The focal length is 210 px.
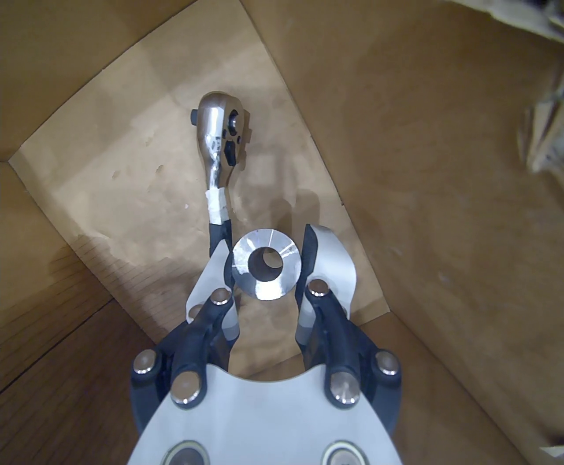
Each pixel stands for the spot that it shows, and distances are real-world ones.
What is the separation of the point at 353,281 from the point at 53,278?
211 mm

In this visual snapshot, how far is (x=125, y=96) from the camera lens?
14.4cm

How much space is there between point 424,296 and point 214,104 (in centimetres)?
15.7

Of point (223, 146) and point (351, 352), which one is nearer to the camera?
point (351, 352)

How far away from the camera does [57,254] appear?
16.3 centimetres

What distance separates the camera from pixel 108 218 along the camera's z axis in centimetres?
17.0

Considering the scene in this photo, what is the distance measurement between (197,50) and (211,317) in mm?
170

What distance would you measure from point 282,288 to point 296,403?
56mm

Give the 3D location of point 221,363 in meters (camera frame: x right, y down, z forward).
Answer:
(-0.020, 0.048, 0.077)

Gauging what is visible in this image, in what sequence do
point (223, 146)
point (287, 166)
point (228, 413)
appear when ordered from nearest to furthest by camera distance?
point (228, 413) < point (223, 146) < point (287, 166)

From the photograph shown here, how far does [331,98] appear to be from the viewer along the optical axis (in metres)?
0.095

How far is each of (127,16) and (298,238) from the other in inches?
7.08

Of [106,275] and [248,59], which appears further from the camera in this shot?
[106,275]

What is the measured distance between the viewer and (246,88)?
145mm

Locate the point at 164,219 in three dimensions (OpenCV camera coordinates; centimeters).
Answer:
(-9.1, -1.1, 17.2)

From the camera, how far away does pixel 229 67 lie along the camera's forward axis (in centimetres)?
14.1

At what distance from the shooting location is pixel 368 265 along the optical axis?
0.188 meters

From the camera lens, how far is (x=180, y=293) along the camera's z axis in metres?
0.192

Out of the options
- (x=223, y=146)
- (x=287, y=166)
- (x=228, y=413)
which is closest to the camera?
(x=228, y=413)

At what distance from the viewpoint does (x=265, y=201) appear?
0.557ft

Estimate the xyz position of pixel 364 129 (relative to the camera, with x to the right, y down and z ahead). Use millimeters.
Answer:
(35, -41, 83)

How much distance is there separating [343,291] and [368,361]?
0.089 feet

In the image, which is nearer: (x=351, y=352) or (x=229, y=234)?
(x=351, y=352)
